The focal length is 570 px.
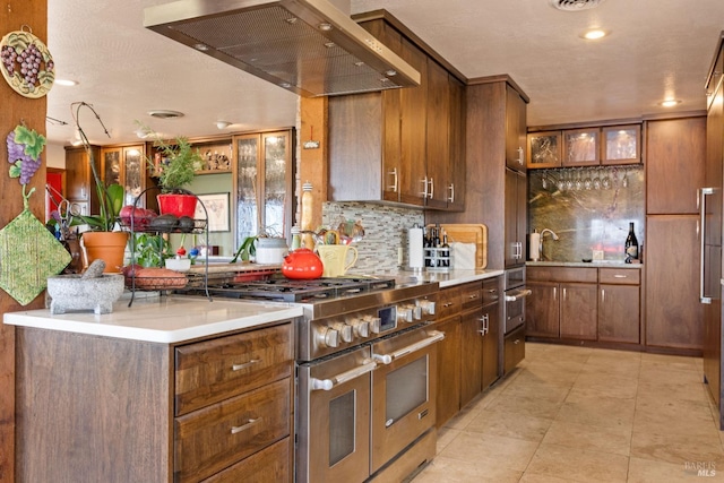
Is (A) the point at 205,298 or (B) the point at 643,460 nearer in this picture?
(A) the point at 205,298

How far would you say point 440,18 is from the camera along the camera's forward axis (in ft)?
10.3

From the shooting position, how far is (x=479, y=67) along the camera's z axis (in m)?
4.08

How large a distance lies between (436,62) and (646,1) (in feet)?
4.32

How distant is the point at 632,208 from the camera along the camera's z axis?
611 cm

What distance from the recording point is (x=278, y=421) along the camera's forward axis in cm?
175

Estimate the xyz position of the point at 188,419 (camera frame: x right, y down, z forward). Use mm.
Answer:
(-437, 447, 1426)

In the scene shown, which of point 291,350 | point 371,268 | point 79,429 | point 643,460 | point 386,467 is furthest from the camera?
point 371,268

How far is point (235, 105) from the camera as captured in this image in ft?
17.8

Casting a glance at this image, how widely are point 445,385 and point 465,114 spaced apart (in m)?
2.24

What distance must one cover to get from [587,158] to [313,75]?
4286mm

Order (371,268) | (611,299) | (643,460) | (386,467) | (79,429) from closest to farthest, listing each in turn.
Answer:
1. (79,429)
2. (386,467)
3. (643,460)
4. (371,268)
5. (611,299)

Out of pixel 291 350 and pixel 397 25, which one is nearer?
pixel 291 350

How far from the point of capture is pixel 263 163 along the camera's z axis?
669cm

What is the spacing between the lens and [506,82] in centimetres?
431

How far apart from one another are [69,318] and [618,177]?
19.3 ft

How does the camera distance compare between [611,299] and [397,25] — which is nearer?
[397,25]

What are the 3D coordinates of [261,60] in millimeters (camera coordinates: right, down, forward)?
(-415, -750, 2350)

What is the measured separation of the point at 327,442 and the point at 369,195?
1.57 metres

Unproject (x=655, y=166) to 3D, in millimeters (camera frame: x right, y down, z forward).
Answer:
(2918, -742, 5637)

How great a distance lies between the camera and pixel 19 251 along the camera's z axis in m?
1.69

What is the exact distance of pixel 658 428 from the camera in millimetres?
3365

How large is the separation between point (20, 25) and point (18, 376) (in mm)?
1051
